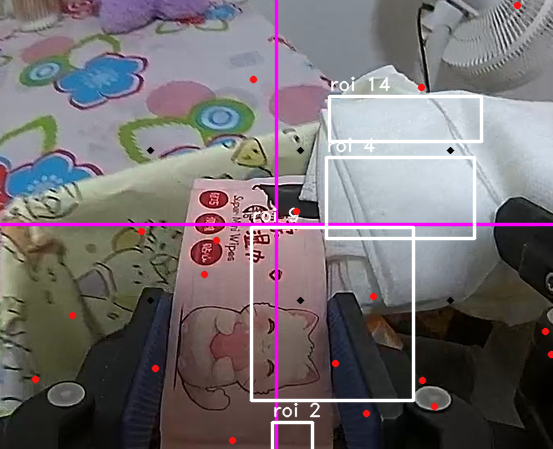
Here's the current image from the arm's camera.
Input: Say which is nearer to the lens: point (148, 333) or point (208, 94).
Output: Point (148, 333).
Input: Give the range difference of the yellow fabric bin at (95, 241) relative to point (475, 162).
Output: About 3.3 centimeters.
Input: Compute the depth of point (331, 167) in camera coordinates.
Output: About 14.0 centimeters.
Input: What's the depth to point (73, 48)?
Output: About 43.8 centimeters.
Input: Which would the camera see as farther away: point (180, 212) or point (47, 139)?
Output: Point (47, 139).
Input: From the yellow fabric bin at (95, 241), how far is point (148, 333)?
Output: About 8.0 centimeters.
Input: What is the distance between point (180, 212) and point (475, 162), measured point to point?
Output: About 10.1 centimeters.
